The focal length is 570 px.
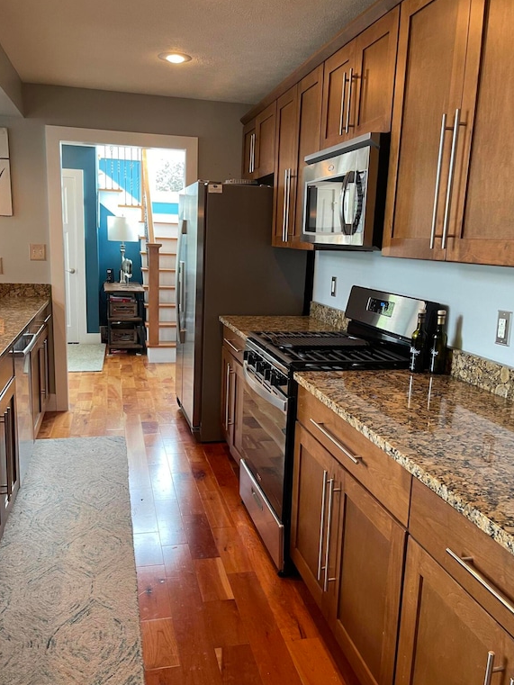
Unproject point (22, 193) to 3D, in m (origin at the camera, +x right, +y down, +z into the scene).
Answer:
(-1.68, -1.07, 4.13)

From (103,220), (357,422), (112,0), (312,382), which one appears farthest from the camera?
(103,220)

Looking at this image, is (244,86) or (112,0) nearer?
(112,0)

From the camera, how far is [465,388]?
201 centimetres

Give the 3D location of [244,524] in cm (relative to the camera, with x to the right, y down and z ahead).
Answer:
(-6, 90, 281)

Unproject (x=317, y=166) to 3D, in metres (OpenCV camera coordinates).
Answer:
(0.28, -0.81, 2.65)

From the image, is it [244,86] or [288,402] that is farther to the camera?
[244,86]

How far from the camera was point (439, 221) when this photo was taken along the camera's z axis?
177cm

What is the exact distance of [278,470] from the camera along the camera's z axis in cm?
236

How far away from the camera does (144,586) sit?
2.28 metres

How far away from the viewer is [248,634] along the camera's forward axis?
2022 mm

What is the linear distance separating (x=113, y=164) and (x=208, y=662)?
701 centimetres

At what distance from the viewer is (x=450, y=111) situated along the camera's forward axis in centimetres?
171

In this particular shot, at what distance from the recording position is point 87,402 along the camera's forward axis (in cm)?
470

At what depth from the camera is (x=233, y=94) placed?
410cm

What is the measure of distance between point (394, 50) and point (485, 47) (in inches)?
21.9

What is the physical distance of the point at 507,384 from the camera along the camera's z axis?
1892 millimetres

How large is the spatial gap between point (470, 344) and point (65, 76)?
319 cm

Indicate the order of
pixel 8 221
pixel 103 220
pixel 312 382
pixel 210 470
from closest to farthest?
1. pixel 312 382
2. pixel 210 470
3. pixel 8 221
4. pixel 103 220

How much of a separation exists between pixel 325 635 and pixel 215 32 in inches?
108

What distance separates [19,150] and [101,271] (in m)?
3.48

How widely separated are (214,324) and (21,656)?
88.1 inches

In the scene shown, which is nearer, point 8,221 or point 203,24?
point 203,24
